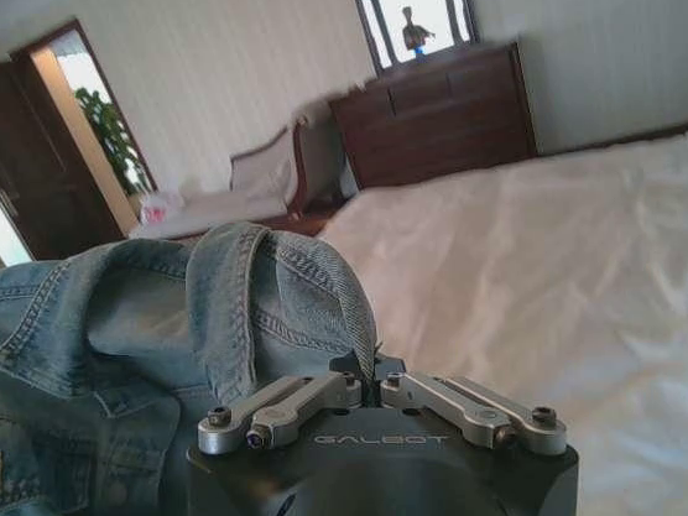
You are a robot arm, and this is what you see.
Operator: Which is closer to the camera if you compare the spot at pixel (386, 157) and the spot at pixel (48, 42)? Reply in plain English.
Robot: The spot at pixel (386, 157) sits closer.
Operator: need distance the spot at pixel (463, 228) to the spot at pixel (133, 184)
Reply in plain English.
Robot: Approximately 17.2 feet.
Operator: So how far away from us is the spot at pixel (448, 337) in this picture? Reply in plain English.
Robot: Around 2.6 feet.
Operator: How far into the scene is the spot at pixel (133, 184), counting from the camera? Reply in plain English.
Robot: I'd estimate 18.2 feet.
